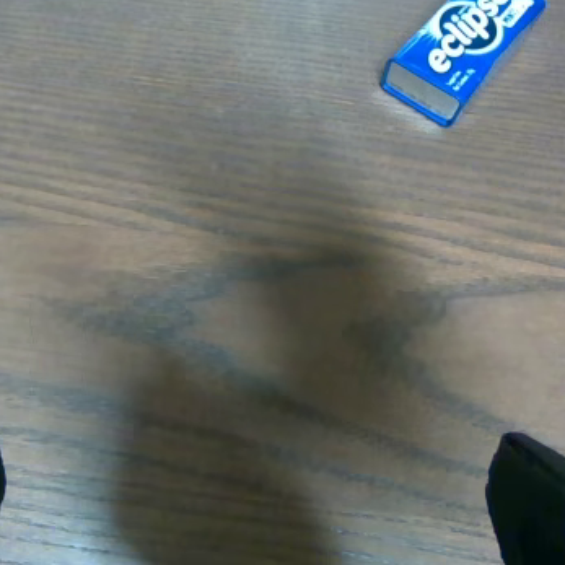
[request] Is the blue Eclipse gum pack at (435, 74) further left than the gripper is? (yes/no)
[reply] no
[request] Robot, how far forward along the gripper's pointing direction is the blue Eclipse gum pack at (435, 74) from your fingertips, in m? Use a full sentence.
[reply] Measured along the approach axis, the fingertips are short of the blue Eclipse gum pack at (435, 74) by 0.170 meters.
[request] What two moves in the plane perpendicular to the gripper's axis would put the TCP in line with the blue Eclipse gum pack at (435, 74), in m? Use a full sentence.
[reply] To line the gripper up with the blue Eclipse gum pack at (435, 74) in its own frame, it should move 0.083 meters right and 0.050 meters up.
